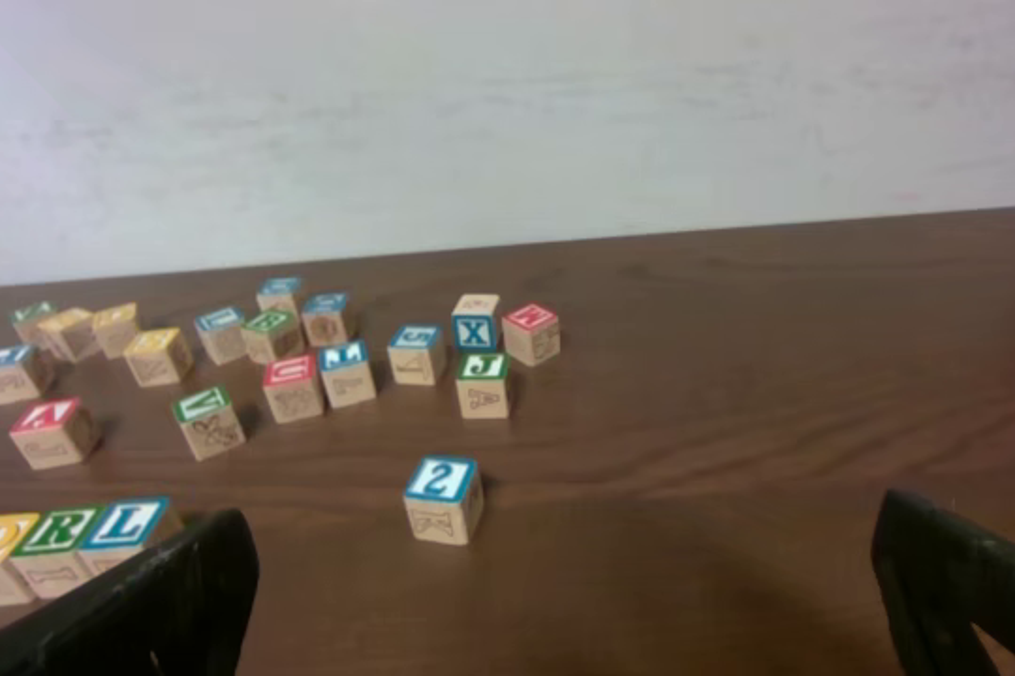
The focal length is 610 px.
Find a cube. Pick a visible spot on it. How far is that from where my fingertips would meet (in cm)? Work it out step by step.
Where the fingertips would meet: pixel (549, 558), depth ≈ 9.5 cm
Cube: pixel (207, 419), depth ≈ 36.0 cm
Forward = object depth - fingertip depth = 36.0 - 9.5 = 26.5 cm
Right of the fingertips ≈ -20.3 cm
Down from the fingertips ≈ 1.6 cm
Distance = √(forward² + right² + down²) = √(26.5² + (-20.3)² + 1.6²) = 33.4 cm
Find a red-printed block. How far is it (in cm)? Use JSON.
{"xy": [290, 368], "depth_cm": 39.3}
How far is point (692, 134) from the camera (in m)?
0.576
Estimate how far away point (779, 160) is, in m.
0.592
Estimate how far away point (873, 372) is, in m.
0.398
